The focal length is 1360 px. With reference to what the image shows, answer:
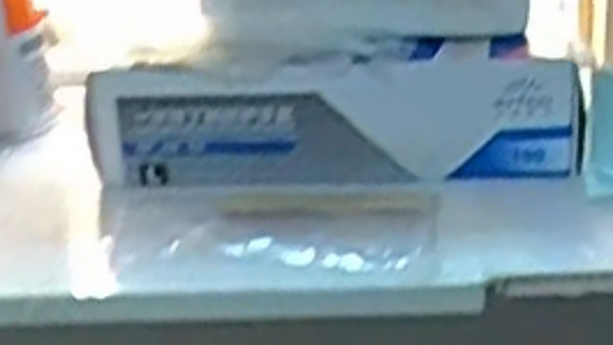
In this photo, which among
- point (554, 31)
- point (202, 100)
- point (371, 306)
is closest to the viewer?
point (371, 306)

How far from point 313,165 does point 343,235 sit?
0.051 m

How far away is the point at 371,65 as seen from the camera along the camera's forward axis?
0.594m

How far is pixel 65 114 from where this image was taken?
68.5 cm

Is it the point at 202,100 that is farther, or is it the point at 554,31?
the point at 554,31

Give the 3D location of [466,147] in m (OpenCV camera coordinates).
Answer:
(0.072, -0.012, 0.613)

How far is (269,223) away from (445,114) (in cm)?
9.3

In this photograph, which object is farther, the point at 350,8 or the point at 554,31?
the point at 554,31

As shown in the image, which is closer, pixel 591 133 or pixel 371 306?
pixel 371 306

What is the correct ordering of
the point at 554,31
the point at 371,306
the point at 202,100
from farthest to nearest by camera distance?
the point at 554,31 → the point at 202,100 → the point at 371,306

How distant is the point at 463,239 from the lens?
1.853 ft

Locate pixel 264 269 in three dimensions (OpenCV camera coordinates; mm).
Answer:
(-17, 39, 554)

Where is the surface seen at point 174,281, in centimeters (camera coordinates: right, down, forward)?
(-5.4, 4.4, 55.5)

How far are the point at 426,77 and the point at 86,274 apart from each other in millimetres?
208

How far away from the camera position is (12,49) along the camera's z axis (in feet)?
2.190

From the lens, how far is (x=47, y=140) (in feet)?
2.222

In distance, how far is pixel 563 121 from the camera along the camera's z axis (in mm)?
602

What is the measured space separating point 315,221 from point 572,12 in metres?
0.257

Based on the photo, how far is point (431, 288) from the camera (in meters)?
0.540

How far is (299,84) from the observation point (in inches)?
23.76

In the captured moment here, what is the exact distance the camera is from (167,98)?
612 mm

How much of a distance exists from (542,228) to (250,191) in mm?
134

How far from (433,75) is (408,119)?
2.4 cm
